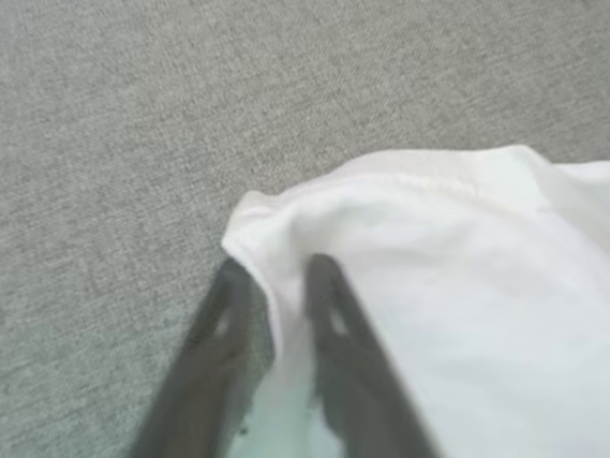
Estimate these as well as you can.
Q1. Can you estimate how far the spot at pixel (76, 64) is from the white sleeve seen at (555, 300)?
A1. 5.2 inches or so.

Q2. Can you estimate how far the spot at pixel (539, 149) is from the spot at pixel (289, 8)?
A2. 3.0 inches or so.

Q3. Can you estimate how far the spot at pixel (477, 358) is from the spot at pixel (29, 186)?
A3. 4.3 inches or so.

Q4. Can you estimate how far the spot at pixel (88, 283) is from the spot at pixel (189, 131)?
A4. 1.7 inches or so.

